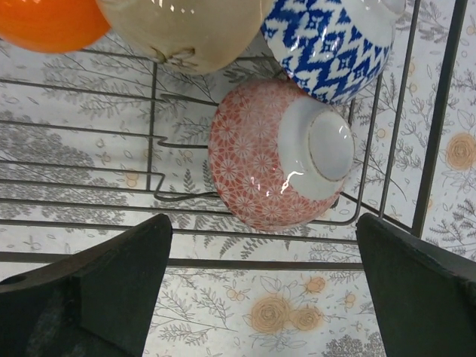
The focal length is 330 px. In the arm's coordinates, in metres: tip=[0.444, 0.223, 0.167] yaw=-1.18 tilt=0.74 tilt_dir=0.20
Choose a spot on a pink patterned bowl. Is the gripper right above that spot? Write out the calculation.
Pink patterned bowl: pixel (281, 138)
Where the gripper would land: (248, 195)
Error right in the picture: about 0.020 m
Error up in the picture: about 0.035 m
Picture right, in the arm's axes = (cos(yaw), sin(yaw)) = (cos(-1.18), sin(-1.18)) = (0.381, -0.925)
Picture up, in the arm's axes = (-sin(yaw), cos(yaw)) = (0.925, 0.381)
Move = error right * picture right + error up * picture up = 0.020 * (0.381, -0.925) + 0.035 * (0.925, 0.381) = (0.040, -0.005) m
New position = tip + move = (0.444, 0.223) + (0.040, -0.005) = (0.484, 0.218) m
Length of the move = sqrt(0.040^2 + (-0.005)^2) = 0.040 m
Lined up (within 0.02 m)? 0.040 >= 0.02, so no
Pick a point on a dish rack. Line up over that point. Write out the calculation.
Dish rack: pixel (178, 202)
Where the gripper would land: (248, 195)
Error right in the picture: about -0.053 m
Error up in the picture: about -0.025 m
Picture right, in the arm's axes = (cos(yaw), sin(yaw)) = (cos(-1.18), sin(-1.18)) = (0.381, -0.925)
Picture up, in the arm's axes = (-sin(yaw), cos(yaw)) = (0.925, 0.381)
Move = error right * picture right + error up * picture up = -0.053 * (0.381, -0.925) + (-0.025) * (0.925, 0.381) = (-0.043, 0.040) m
New position = tip + move = (0.444, 0.223) + (-0.043, 0.040) = (0.401, 0.263) m
Length of the move = sqrt((-0.043)^2 + 0.040^2) = 0.059 m
Already lined up (within 0.02 m)? 0.059 >= 0.02, so no
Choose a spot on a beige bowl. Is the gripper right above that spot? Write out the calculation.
Beige bowl: pixel (192, 31)
Where the gripper would land: (248, 195)
Error right in the picture: about -0.031 m
Error up in the picture: about 0.094 m
Picture right, in the arm's axes = (cos(yaw), sin(yaw)) = (cos(-1.18), sin(-1.18)) = (0.381, -0.925)
Picture up, in the arm's axes = (-sin(yaw), cos(yaw)) = (0.925, 0.381)
Move = error right * picture right + error up * picture up = -0.031 * (0.381, -0.925) + 0.094 * (0.925, 0.381) = (0.075, 0.064) m
New position = tip + move = (0.444, 0.223) + (0.075, 0.064) = (0.519, 0.287) m
Length of the move = sqrt(0.075^2 + 0.064^2) = 0.099 m
Lined up (within 0.02 m)? 0.099 >= 0.02, so no
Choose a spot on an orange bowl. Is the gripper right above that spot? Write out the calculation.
Orange bowl: pixel (47, 23)
Where the gripper would land: (248, 195)
Error right in the picture: about -0.124 m
Error up in the picture: about 0.111 m
Picture right, in the arm's axes = (cos(yaw), sin(yaw)) = (cos(-1.18), sin(-1.18)) = (0.381, -0.925)
Picture up, in the arm's axes = (-sin(yaw), cos(yaw)) = (0.925, 0.381)
Move = error right * picture right + error up * picture up = -0.124 * (0.381, -0.925) + 0.111 * (0.925, 0.381) = (0.055, 0.157) m
New position = tip + move = (0.444, 0.223) + (0.055, 0.157) = (0.499, 0.380) m
Length of the move = sqrt(0.055^2 + 0.157^2) = 0.166 m
Lined up (within 0.02 m)? 0.166 >= 0.02, so no
